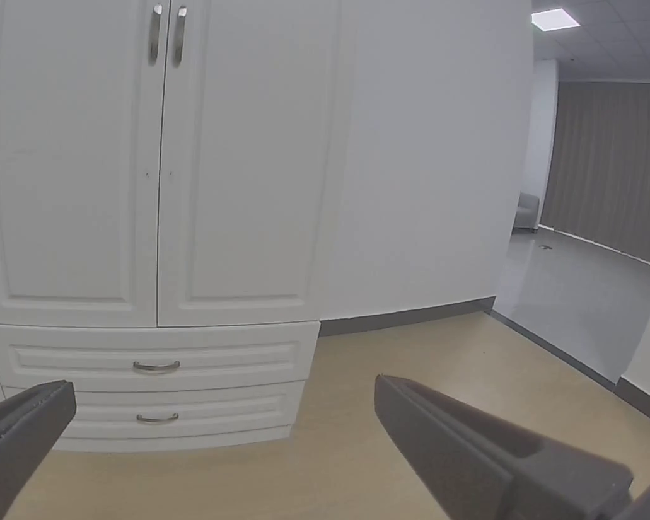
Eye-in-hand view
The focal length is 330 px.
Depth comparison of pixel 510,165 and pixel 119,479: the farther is pixel 510,165.
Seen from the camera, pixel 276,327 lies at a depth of 79 cm.
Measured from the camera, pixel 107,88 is 44 cm away.
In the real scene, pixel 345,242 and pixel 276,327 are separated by 76 cm, point to point.
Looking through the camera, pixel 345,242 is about 148 cm away.
